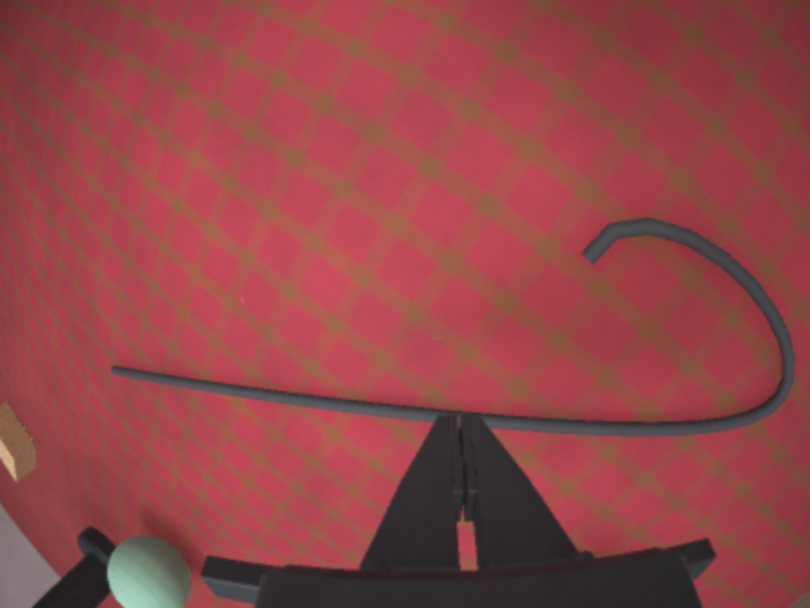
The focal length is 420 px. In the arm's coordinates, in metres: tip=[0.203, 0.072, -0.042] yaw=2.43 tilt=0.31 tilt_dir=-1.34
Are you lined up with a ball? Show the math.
Ball: pixel (149, 576)
Where the gripper would land: (476, 369)
Gap right in the picture ≈ -0.199 m
Gap up in the picture ≈ -0.169 m
Picture right, in the arm's axes = (cos(yaw), sin(yaw)) = (cos(2.43), sin(2.43)) = (-0.757, 0.653)
Picture up, in the arm's axes = (-sin(yaw), cos(yaw)) = (-0.653, -0.757)
Move = gap right · picture right + gap up · picture up = -0.199 · (-0.757, 0.653) + (-0.169) · (-0.653, -0.757) = (0.261, -0.002) m
New position = tip + move = (0.203, 0.072) + (0.261, -0.002) = (0.464, 0.070) m
Length of the move = √(0.261² + (-0.002)²) = 0.261 m
Lined up (within 0.02 m)? 0.261 ≥ 0.02, so no
